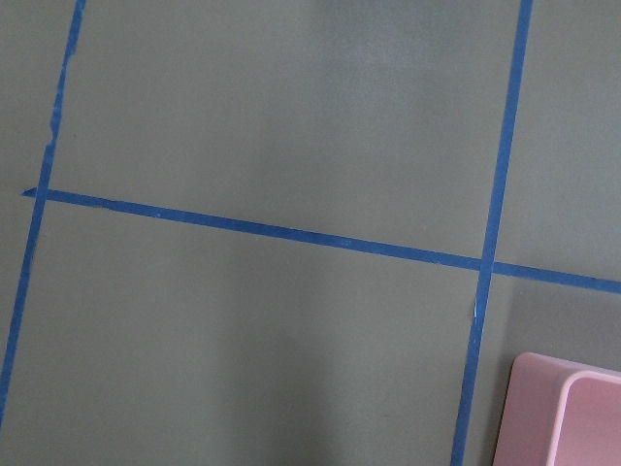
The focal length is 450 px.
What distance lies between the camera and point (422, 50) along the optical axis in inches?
15.55

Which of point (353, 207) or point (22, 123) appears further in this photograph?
point (22, 123)

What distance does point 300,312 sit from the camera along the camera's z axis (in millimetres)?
390

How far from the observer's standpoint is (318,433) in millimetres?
384

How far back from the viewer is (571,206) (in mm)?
379

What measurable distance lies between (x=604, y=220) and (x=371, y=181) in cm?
19.8

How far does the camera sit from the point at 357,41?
40.0cm

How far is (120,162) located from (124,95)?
0.204 ft

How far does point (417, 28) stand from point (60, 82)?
331mm

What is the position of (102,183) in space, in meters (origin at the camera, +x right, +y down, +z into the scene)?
(-0.191, -0.044, 0.409)

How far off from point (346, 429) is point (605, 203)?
291 mm

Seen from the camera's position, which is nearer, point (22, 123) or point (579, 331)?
point (579, 331)

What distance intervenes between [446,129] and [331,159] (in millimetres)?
103

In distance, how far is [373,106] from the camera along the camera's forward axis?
15.57 inches

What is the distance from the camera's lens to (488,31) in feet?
1.286

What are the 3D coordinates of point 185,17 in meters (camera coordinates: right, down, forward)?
(-0.116, -0.196, 0.412)

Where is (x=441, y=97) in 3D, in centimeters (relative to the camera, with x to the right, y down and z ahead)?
(11.4, -11.7, 39.2)

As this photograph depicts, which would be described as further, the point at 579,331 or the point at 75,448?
the point at 75,448

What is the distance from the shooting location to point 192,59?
409 mm

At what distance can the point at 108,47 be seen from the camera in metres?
0.415
